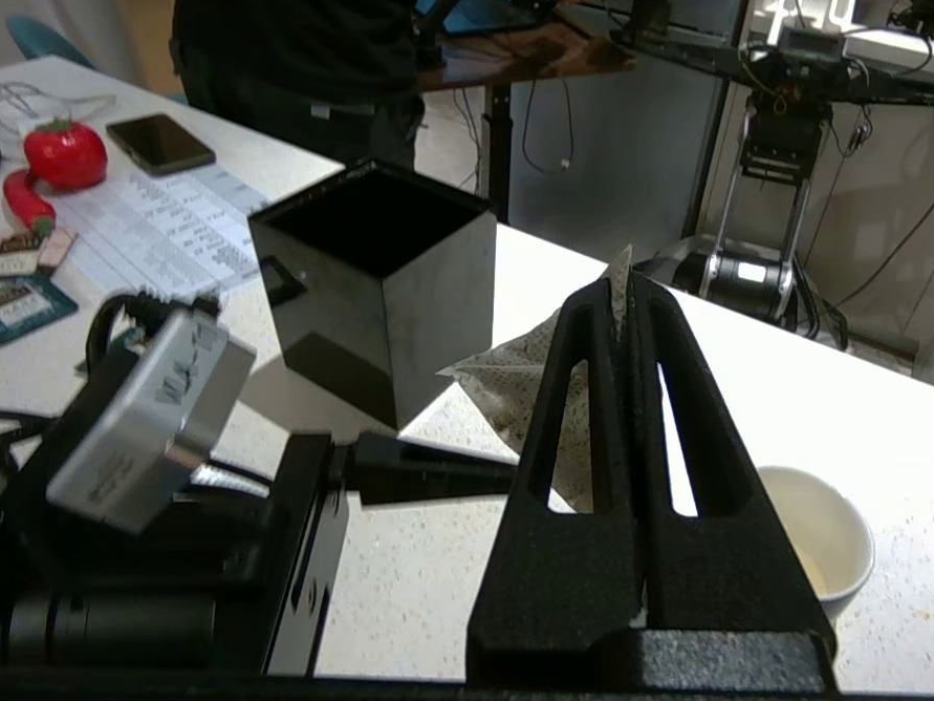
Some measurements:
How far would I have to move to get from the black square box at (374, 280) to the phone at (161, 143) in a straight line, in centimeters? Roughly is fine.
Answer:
approx 61 cm
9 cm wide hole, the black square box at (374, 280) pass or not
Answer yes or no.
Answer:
No.
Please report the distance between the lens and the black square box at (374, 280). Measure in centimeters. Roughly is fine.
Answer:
Estimated at 45 cm.
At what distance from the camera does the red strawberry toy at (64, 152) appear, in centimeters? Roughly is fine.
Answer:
Approximately 75 cm.
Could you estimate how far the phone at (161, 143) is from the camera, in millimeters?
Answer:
866 mm, roughly.
